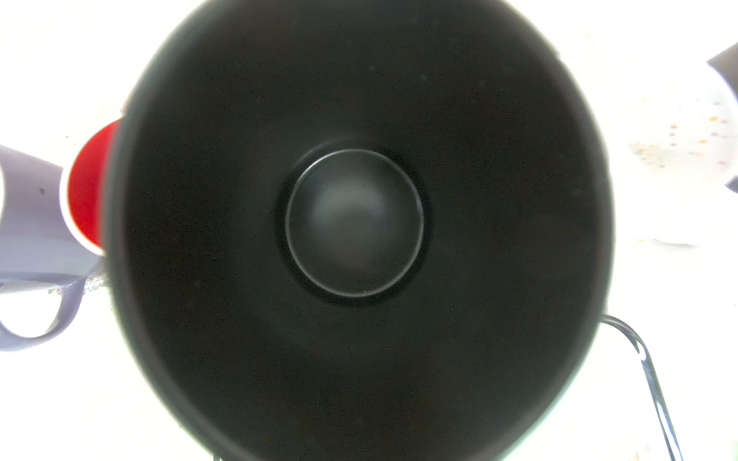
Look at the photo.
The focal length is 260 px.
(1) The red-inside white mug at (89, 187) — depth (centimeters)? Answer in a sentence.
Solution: From the viewpoint of this photo, the red-inside white mug at (89, 187) is 15.4 cm away.
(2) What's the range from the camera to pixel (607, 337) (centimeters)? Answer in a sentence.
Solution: The range from the camera to pixel (607, 337) is 22.2 cm.
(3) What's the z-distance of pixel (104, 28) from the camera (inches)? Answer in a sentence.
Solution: Pixel (104, 28) lies at roughly 10.2 in from the camera.
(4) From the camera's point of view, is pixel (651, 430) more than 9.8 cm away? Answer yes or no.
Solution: Yes
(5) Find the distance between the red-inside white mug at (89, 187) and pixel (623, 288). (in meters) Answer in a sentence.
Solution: Pixel (623, 288) lies at a distance from the red-inside white mug at (89, 187) of about 0.425 m.
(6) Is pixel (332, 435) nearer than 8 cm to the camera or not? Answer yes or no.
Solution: Yes
